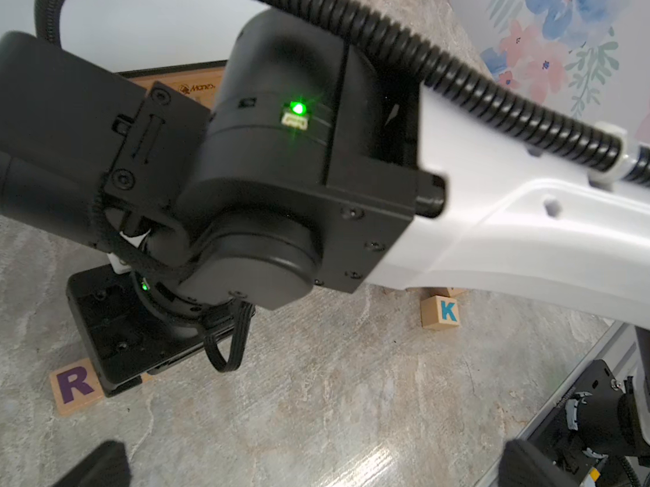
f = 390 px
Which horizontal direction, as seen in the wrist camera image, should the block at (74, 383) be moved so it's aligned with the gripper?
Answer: Right.
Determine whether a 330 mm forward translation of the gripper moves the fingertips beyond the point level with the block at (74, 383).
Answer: Yes.
